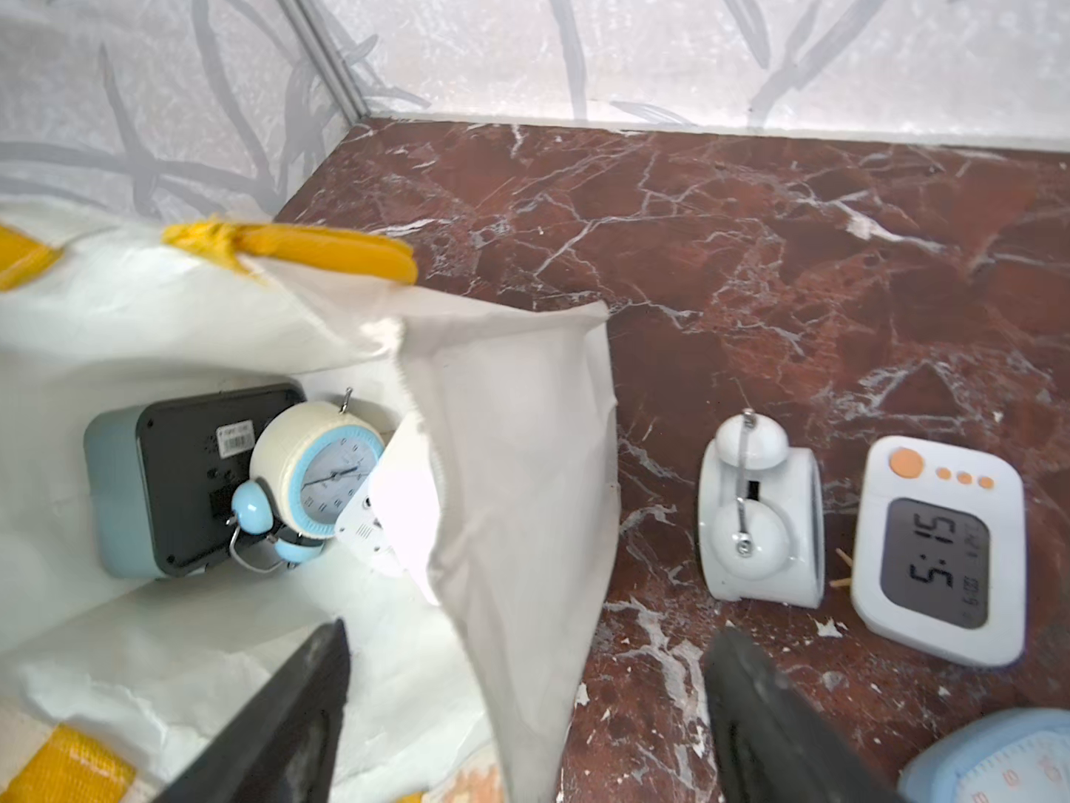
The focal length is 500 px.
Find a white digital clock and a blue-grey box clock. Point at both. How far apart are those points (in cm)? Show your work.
White digital clock: pixel (942, 553), depth ≈ 25.0 cm
Blue-grey box clock: pixel (174, 483), depth ≈ 29.7 cm
Gap across the image ≈ 41.8 cm
Depth gap = 29.7 − 25.0 = 4.7 cm
Straight-line distance = √(gap across the image² + depth gap²) = √(41.8² + 4.7²) = 42.1 cm
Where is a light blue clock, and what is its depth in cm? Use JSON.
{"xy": [1042, 761], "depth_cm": 20.8}
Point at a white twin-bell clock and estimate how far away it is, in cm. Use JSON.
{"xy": [762, 530], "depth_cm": 22.4}
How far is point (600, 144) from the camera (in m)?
0.558
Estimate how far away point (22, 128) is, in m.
0.502
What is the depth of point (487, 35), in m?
0.600
